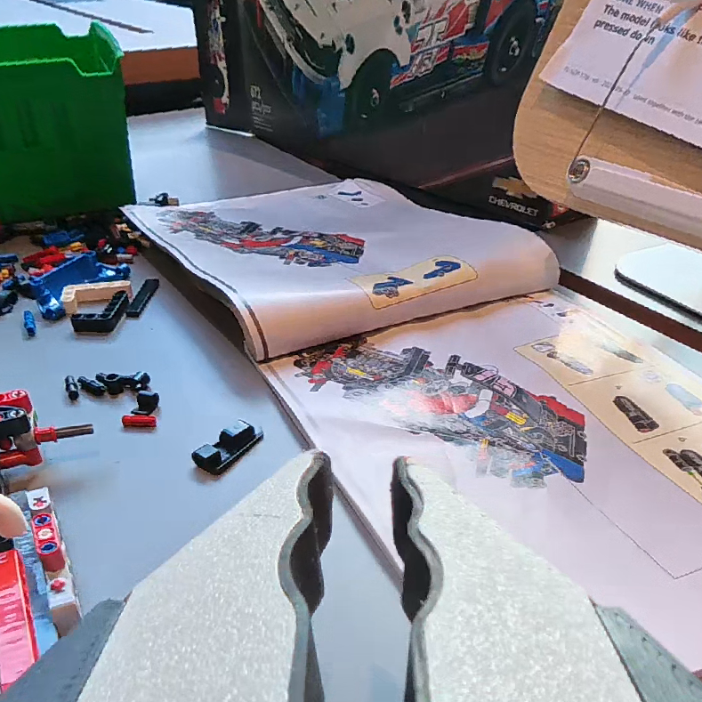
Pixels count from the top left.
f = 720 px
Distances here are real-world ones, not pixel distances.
I'm wondering how far pixel <646, 227> is from pixel <88, 80>.
15.4 in
Depth check: is pixel <203, 389> in front of pixel <135, 293> from the camera's point of view? Reply YES or NO.
YES
How far back from pixel <646, 227> is pixel <88, 80> along the optical axis?
7.0 in
Pixel <254, 403> nearer to the lens than pixel <557, 5>? Reply YES or NO.
YES
What's the distance to pixel <629, 410> from the camera position?
13.1 in
